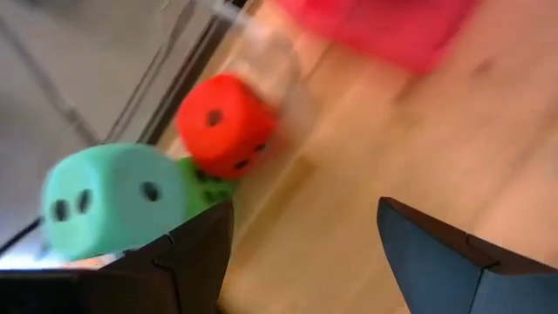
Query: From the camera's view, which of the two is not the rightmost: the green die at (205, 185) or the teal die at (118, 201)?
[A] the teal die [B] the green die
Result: A
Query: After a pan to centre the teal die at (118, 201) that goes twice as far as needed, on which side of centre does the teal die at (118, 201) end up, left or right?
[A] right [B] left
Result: A
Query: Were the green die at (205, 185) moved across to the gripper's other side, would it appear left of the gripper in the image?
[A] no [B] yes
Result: A
